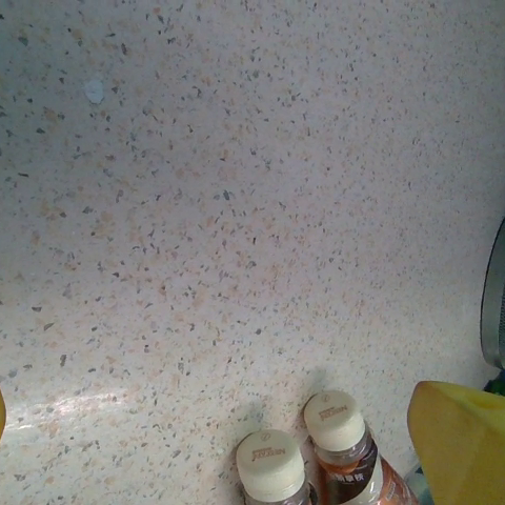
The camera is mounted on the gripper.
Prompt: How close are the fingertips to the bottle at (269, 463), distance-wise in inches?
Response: 4.9 inches.

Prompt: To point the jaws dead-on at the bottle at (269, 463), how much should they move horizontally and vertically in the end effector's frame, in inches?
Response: 1.2 inches to the right, 4.1 inches down.

